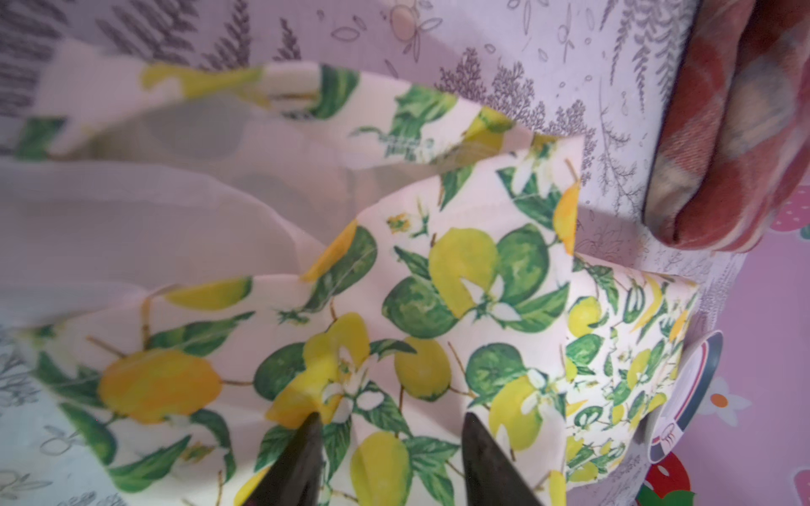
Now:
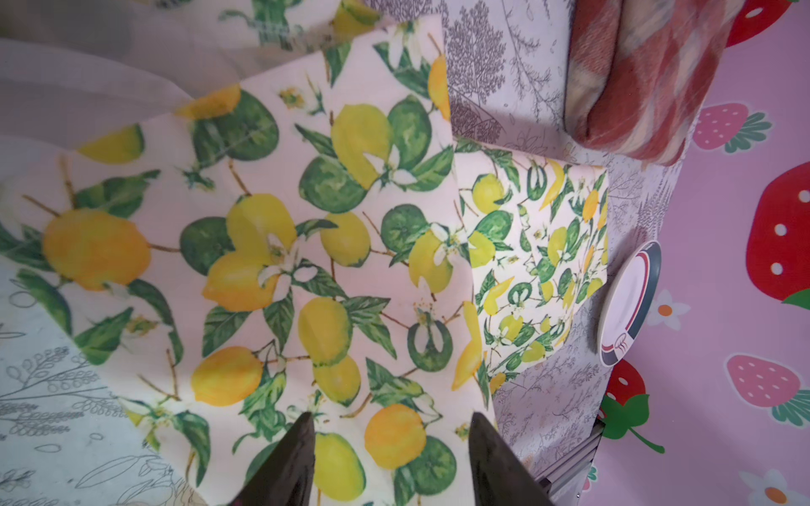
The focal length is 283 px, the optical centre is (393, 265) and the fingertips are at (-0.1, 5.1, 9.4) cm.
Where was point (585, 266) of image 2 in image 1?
[655, 384]
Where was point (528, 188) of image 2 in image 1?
[625, 311]
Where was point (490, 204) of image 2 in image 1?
[583, 328]
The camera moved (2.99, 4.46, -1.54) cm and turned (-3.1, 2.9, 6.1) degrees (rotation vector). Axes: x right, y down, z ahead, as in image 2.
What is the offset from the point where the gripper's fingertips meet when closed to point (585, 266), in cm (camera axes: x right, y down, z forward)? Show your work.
In image 1: (655, 384)
Lens distortion: small, but non-square pixels can throw off triangulation
Depth by eye: about 22.7 cm
Right of the camera = (x - centre x) * depth / focal length = (585 - 393) * 22.7 / 283 = 15.4 cm
Down from the camera = (y - centre y) * depth / focal length = (266 - 265) * 22.7 / 283 = 0.1 cm
From the fingertips = (right, down, depth) - fingertips = (15.4, 0.1, 22.7) - (-0.1, 5.1, 9.4) = (15.5, -5.0, 13.3) cm
Between the fingers? no
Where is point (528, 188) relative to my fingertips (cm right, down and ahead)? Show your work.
In image 1: (625, 311)
Lens distortion: small, but non-square pixels can throw off triangulation
Depth by eye: about 16.1 cm
Right of the camera: about 7.7 cm
Down from the camera: about -4.1 cm
From the fingertips = (right, down, depth) - fingertips = (7.7, -4.1, 16.1) - (-0.1, 5.1, 9.4) = (7.8, -9.2, 6.7) cm
Between the fingers? no
